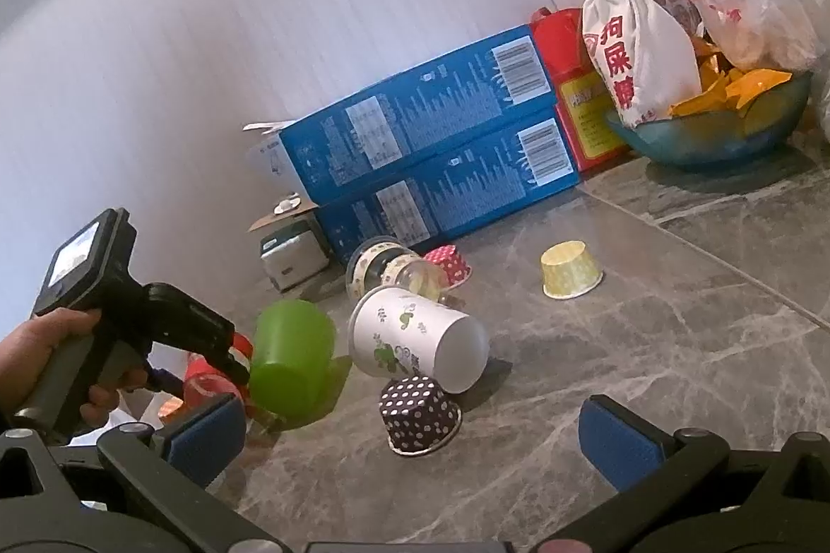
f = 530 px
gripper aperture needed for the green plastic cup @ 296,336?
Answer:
That'd be about 6.4 cm.
